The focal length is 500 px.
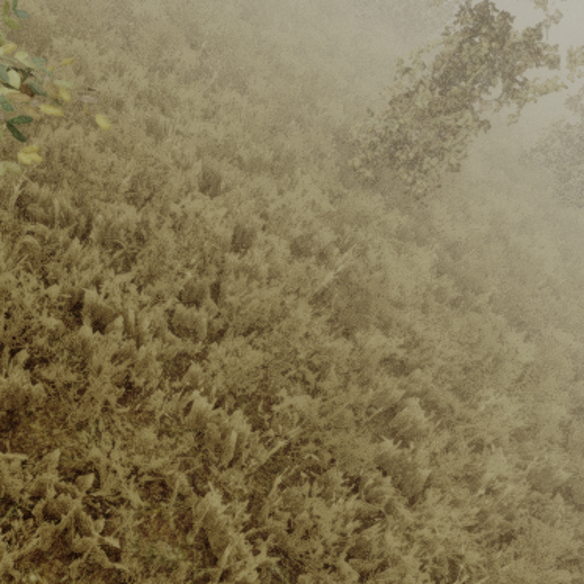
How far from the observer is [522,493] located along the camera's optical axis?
459 centimetres

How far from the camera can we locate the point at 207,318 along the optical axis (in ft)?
14.3

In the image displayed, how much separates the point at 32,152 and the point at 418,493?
3.88 m

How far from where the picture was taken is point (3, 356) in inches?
122

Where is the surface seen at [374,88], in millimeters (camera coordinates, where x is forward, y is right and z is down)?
(10215, 1606, -4064)

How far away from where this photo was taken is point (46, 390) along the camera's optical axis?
337 cm

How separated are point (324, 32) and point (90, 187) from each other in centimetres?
1000

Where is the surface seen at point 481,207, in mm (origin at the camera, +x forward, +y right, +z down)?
(8452, 3017, -1369)

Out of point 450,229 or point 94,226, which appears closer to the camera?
point 94,226

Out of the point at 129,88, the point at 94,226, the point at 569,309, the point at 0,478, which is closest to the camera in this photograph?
the point at 0,478

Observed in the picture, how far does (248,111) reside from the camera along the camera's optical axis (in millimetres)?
6792

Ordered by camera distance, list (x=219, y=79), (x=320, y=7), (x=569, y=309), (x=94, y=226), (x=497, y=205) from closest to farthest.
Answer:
(x=94, y=226) → (x=569, y=309) → (x=219, y=79) → (x=497, y=205) → (x=320, y=7)

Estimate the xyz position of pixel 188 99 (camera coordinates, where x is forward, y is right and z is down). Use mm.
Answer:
(6858, -1459, -2678)

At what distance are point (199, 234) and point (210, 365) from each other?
4.07ft

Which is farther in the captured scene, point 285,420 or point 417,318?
point 417,318

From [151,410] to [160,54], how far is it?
525 centimetres

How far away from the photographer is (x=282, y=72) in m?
9.08

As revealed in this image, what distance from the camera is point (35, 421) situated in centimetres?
320

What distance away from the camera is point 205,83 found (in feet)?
24.8

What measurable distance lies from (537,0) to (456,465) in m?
5.38

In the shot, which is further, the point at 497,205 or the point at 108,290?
the point at 497,205

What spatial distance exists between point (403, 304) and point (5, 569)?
14.6 feet

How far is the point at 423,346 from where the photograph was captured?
5220 mm
